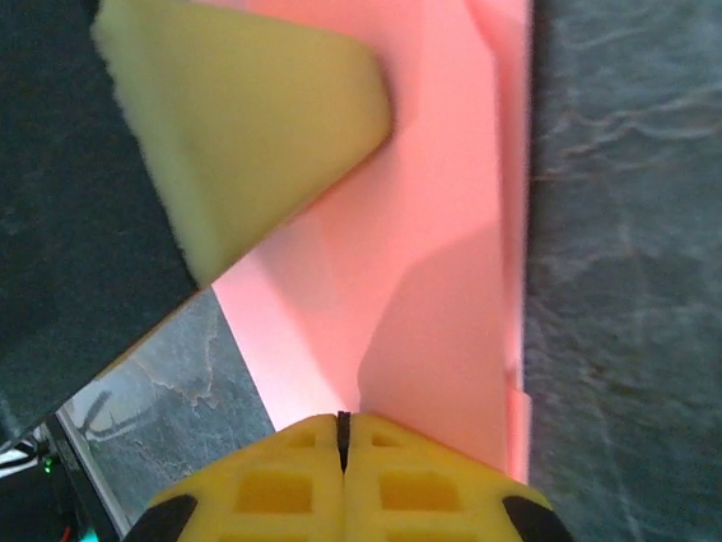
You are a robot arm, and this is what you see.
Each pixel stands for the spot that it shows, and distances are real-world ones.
the spot at pixel (600, 100)–the spot at pixel (184, 208) distance = 5 cm
the paper near (446, 207) depth from viewpoint = 7 cm
depth at the spot at pixel (531, 478) = 7 cm
